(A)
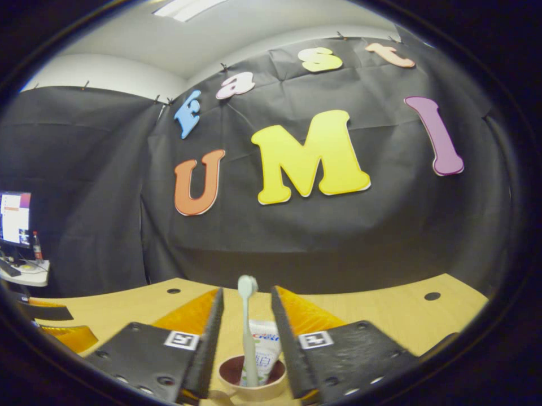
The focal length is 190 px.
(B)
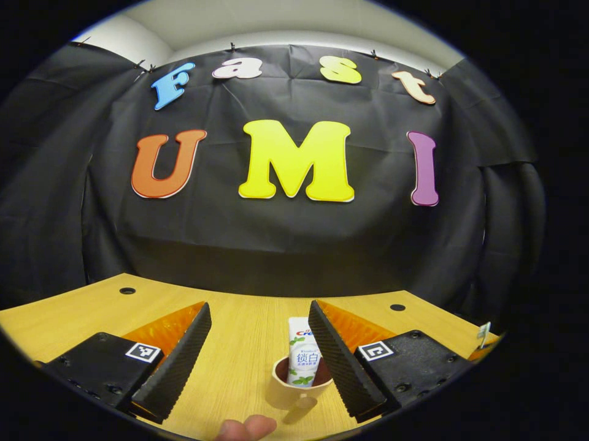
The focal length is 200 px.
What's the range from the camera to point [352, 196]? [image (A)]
It's 522mm away.
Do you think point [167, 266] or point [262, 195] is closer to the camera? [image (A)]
That would be point [262, 195].
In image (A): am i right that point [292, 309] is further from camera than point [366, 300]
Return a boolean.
False
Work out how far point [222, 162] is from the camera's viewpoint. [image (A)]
About 782mm.
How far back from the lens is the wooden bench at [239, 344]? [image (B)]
It's roughly 290mm from the lens.
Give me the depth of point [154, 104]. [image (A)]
1129mm from the camera.
